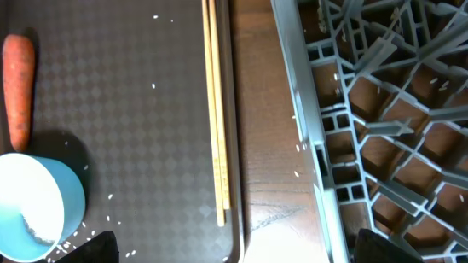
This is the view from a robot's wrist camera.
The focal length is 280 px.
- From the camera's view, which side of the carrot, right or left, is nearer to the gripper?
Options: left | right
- right
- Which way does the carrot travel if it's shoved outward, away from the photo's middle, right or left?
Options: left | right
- left
